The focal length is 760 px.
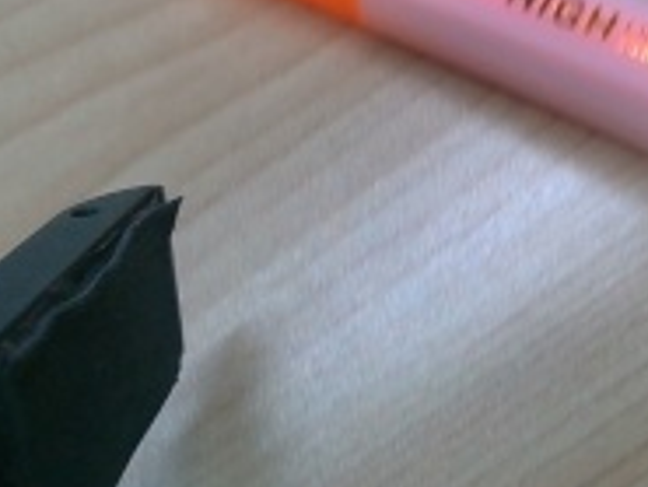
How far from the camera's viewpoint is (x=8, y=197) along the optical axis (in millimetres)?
134

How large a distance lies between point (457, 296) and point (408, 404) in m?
0.019

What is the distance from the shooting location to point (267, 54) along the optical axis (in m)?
0.140

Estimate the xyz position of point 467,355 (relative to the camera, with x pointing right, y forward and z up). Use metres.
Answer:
(0.022, 0.114, -0.017)

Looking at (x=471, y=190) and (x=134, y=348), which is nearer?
(x=134, y=348)

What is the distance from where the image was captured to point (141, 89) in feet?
0.458

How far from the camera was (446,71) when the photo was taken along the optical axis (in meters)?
0.135

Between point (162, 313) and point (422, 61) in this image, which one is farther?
point (422, 61)

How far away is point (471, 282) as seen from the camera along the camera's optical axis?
0.390 ft

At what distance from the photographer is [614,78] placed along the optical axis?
0.381 ft

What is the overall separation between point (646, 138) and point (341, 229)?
0.171 ft

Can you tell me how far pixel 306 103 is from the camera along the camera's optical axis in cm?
13.5

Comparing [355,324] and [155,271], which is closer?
[155,271]

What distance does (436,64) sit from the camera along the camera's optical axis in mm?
136

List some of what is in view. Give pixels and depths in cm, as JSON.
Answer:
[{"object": "highlighter", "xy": [520, 15], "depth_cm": 12.2}]

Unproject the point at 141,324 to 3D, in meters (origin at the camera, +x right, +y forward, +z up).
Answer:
(-0.020, 0.090, -0.009)

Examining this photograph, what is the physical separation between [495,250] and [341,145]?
32 millimetres
